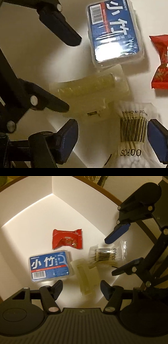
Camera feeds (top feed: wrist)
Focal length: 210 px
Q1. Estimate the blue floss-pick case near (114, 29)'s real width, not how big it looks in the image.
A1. 2.2 in.

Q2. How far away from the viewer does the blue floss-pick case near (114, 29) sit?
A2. 8.9 in.

